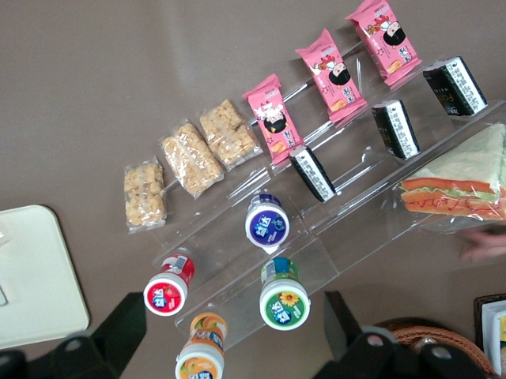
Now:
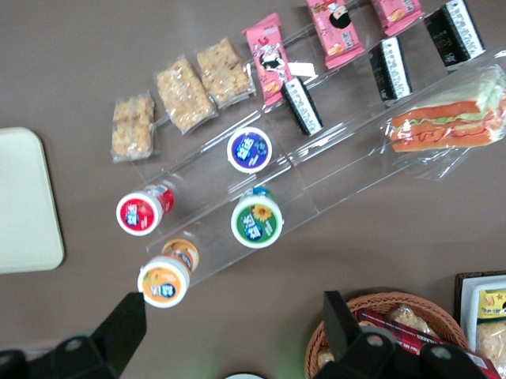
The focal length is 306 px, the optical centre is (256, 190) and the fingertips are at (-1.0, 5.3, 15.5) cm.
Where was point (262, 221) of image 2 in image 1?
[290, 306]
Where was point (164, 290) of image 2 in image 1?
[201, 377]
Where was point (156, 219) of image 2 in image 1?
[182, 299]
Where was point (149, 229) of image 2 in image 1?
[176, 309]
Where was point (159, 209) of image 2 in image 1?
[184, 288]
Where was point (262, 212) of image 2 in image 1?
[290, 298]
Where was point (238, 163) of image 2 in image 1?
[257, 240]
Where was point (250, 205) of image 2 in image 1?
[277, 293]
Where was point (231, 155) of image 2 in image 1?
[249, 233]
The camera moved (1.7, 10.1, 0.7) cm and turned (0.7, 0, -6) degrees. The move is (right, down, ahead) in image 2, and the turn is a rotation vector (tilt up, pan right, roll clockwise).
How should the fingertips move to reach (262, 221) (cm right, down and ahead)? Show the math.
In image 1: (290, 306)
Lens distortion: small
Corrected for the turn = (290, 306) rotated by (-0.7, 0, 6) degrees = (278, 313)
Parallax in y = 313 - 221 = 92 px
Pixels from centre = 313 - 190 = 123 px
Depth = (focal length * move down - pixels from centre * move ahead) / parallax = (306 * 10.1 - 123 * 0.7) / 92 = (3090.6 - 86.1) / 92 = 3004.5 / 92 = 32.7 cm
Right of the camera = (x - centre x) * depth / focal length = (262 - 256) * 32.7 / 306 = 0.6 cm
Down from the camera = (y - centre y) * depth / focal length = (221 - 190) * 32.7 / 306 = 3.3 cm
From the fingertips = (right, down, depth) - fingertips = (0.6, 3.3, 32.7) - (-1.0, 5.3, 15.5) = (1.6, -2.0, 17.2) cm
If I closed now, would that point be between the fingertips? no
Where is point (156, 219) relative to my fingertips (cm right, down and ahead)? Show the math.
In image 1: (182, 299)
Lens distortion: small
Corrected for the turn = (182, 299) rotated by (-0.7, 0, 6) degrees = (170, 295)
Parallax in y = 295 - 219 = 76 px
Pixels from centre = 295 - 190 = 105 px
Depth = (focal length * move down - pixels from centre * move ahead) / parallax = (306 * 10.1 - 105 * 0.7) / 76 = (3090.6 - 73.5) / 76 = 3017.1 / 76 = 39.7 cm
Right of the camera = (x - centre x) * depth / focal length = (156 - 256) * 39.7 / 306 = -13.0 cm
Down from the camera = (y - centre y) * depth / focal length = (219 - 190) * 39.7 / 306 = 3.8 cm
From the fingertips = (right, down, depth) - fingertips = (-13.0, 3.8, 39.7) - (-1.0, 5.3, 15.5) = (-12.0, -1.5, 24.2) cm
If I closed now, would that point be between the fingertips? no
